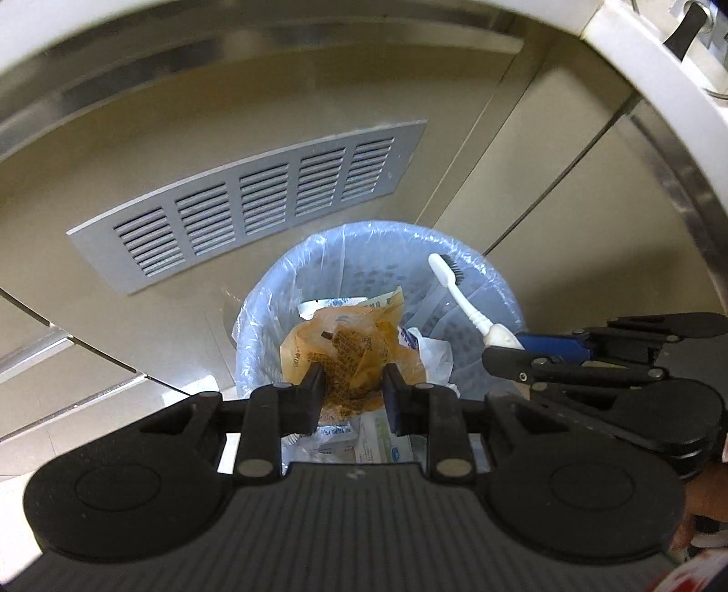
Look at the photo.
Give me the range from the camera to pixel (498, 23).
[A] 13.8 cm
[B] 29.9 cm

[A]

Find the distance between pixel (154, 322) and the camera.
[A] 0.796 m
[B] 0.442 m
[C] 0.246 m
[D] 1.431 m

[C]

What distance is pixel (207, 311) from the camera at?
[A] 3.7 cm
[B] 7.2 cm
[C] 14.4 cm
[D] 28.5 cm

[D]

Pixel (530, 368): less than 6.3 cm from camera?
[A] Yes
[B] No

[B]

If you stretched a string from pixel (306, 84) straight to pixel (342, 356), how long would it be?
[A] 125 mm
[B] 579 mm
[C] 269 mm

[A]

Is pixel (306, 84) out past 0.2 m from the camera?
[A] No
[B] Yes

[A]

